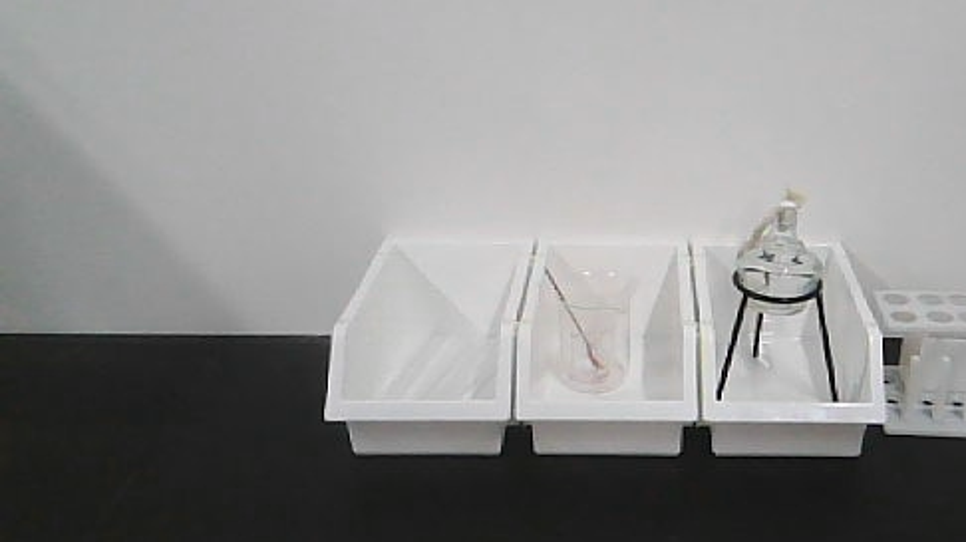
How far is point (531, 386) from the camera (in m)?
0.963
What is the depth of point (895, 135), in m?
0.954
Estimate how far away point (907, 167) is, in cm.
96.6
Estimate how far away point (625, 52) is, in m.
0.926
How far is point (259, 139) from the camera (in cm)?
96.6
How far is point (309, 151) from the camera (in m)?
0.967
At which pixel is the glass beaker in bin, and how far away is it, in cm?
(593, 300), 101.5 cm
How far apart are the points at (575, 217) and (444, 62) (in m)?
0.200
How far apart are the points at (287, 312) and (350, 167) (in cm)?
18.5
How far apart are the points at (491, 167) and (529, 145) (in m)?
0.047
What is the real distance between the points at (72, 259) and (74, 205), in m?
0.063
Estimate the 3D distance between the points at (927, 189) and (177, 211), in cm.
76.2
